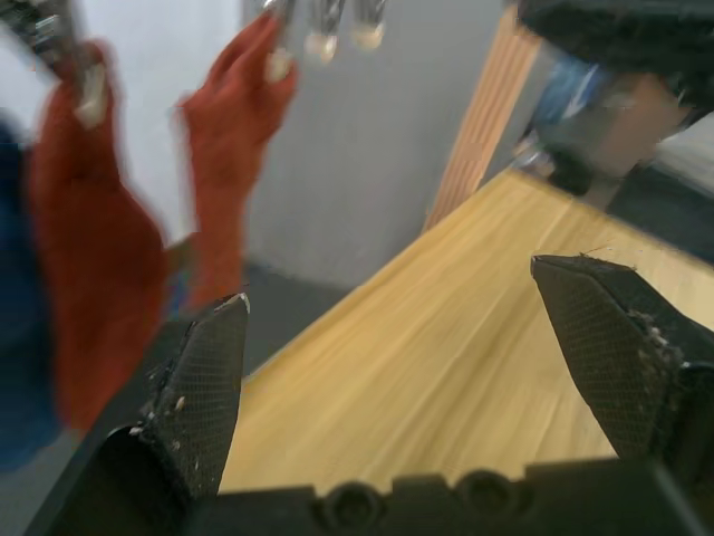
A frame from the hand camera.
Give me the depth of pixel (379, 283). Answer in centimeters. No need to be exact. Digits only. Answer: 38
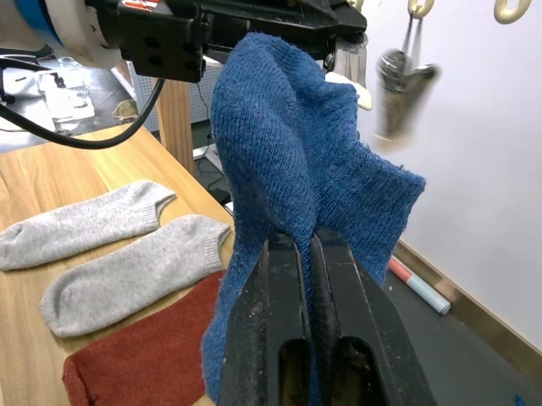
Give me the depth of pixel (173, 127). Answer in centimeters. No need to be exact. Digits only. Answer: 51
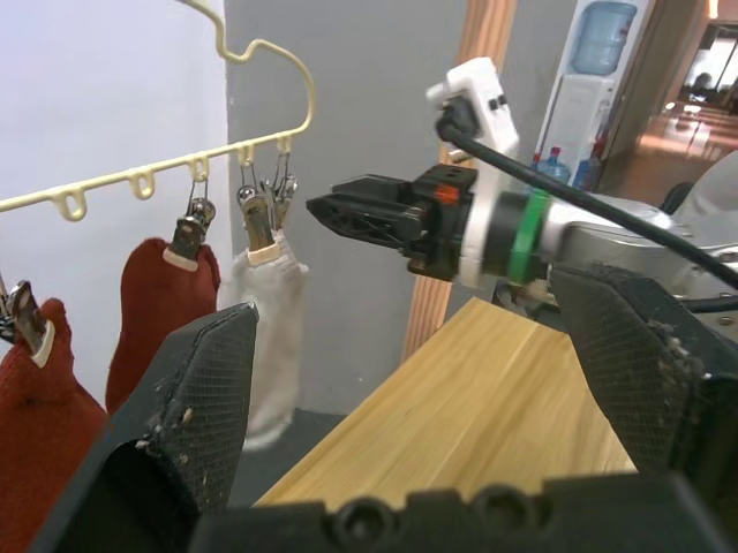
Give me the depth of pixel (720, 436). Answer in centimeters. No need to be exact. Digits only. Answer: 6
